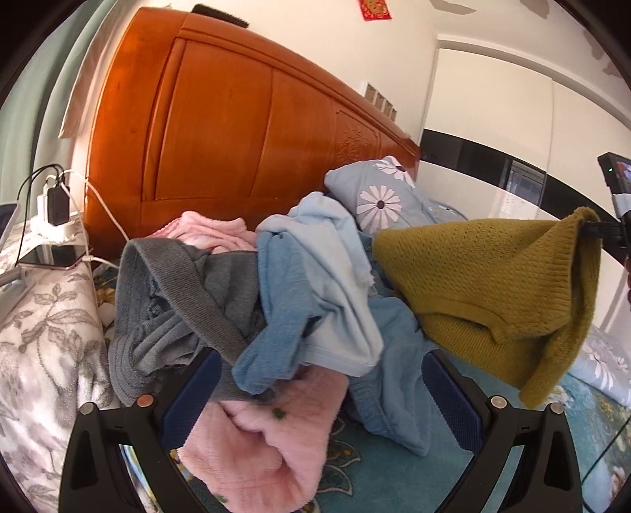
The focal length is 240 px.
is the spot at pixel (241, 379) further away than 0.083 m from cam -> yes
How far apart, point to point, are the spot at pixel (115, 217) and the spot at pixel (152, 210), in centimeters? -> I'd say 8.8 cm.
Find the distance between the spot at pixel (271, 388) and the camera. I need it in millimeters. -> 166 mm.
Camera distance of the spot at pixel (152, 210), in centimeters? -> Looks like 41.3 cm.
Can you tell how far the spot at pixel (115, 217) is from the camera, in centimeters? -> The spot at pixel (115, 217) sits about 34.7 cm away.
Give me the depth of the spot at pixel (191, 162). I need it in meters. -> Depth: 0.431 m.
